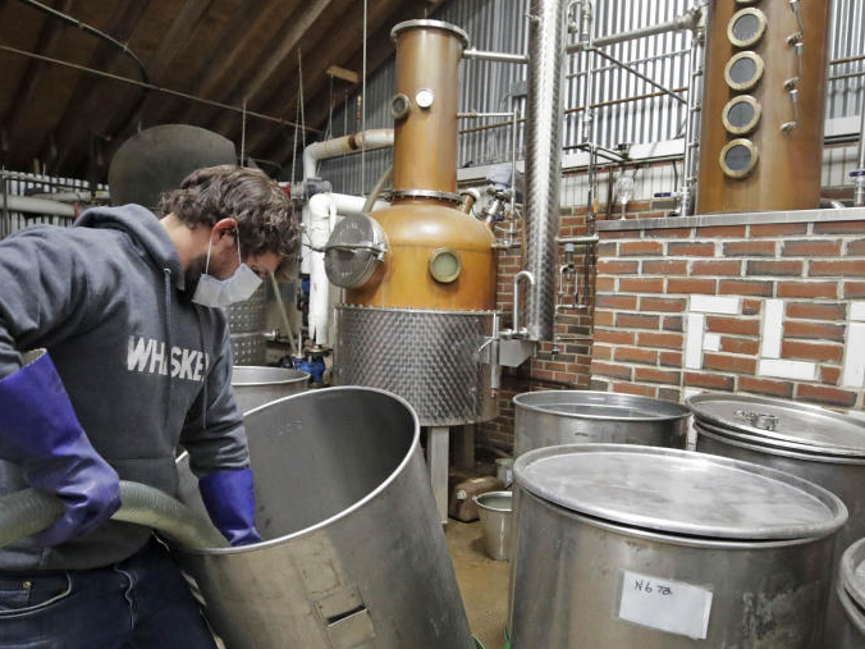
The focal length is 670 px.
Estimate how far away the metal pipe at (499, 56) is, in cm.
366.8
